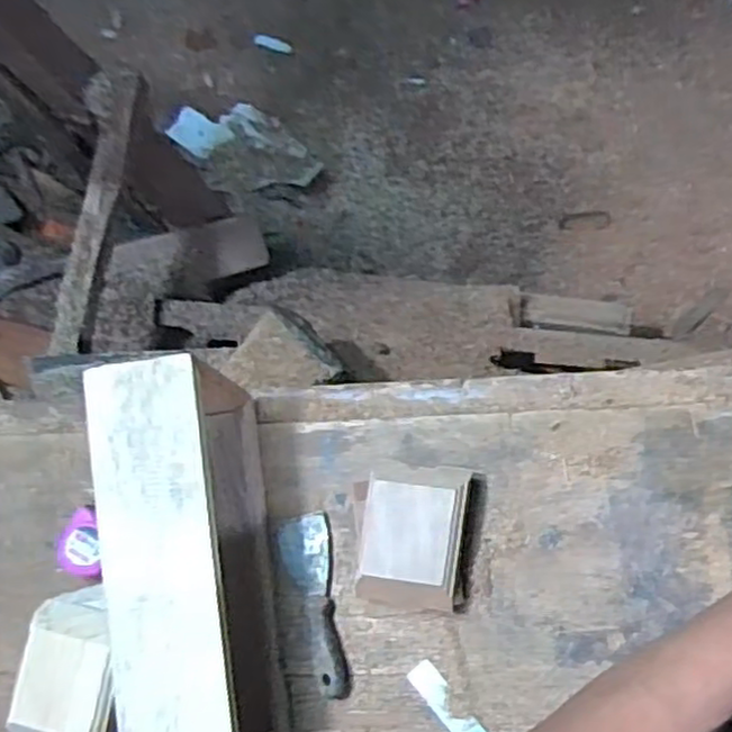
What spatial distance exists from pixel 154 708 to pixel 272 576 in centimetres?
18.8

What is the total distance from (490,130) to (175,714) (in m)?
1.503

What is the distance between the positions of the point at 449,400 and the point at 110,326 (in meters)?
0.789

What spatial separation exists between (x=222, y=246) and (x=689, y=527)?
1037 mm

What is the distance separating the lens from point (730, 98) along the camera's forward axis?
1.741 m

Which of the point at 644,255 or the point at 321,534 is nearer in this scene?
the point at 321,534

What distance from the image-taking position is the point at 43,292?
62.32 inches

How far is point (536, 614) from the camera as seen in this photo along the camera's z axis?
76.7 cm

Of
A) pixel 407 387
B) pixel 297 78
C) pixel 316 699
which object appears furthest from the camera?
pixel 297 78

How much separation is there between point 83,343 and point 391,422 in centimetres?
59.0

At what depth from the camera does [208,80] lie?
6.870ft

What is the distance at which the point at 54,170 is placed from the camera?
2195 mm

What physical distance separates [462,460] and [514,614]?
0.584 ft

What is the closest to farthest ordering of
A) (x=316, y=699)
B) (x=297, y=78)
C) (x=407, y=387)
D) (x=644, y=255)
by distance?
(x=316, y=699) < (x=407, y=387) < (x=644, y=255) < (x=297, y=78)

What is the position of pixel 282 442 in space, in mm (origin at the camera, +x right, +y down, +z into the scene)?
(-88, 94, 904)

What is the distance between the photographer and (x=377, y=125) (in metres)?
1.935

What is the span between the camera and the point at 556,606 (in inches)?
30.09

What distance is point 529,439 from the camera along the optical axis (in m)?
0.827

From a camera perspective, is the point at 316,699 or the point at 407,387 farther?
the point at 407,387

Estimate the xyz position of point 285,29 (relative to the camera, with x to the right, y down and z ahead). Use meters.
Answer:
(-0.160, -0.760, 2.077)

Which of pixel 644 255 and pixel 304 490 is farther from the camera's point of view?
pixel 644 255

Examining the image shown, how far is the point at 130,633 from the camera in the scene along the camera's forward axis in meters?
0.736

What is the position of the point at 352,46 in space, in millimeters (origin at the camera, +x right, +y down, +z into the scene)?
(-4, -710, 2002)
